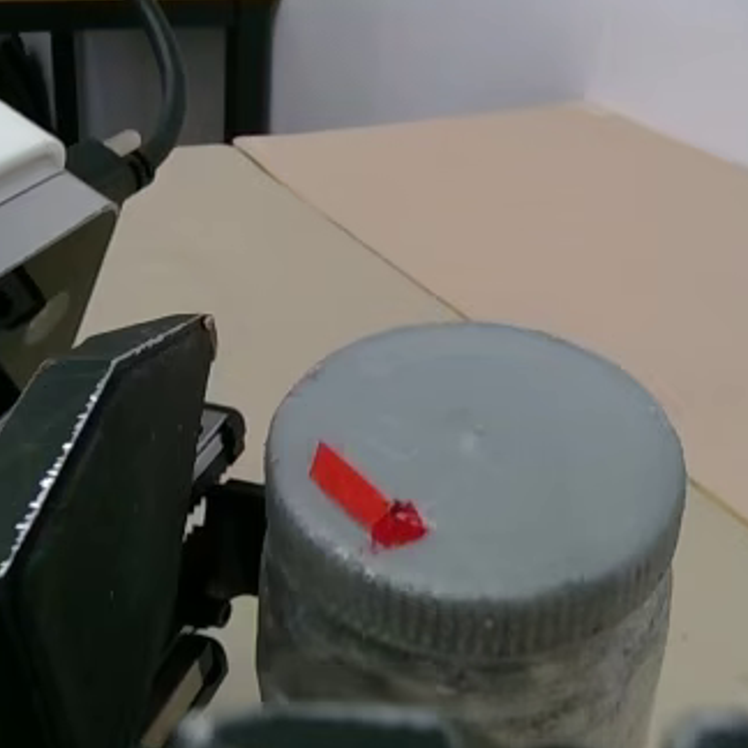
Edge to edge, the grey lid spans 4 cm.
The depth of the grey lid is 10 cm.
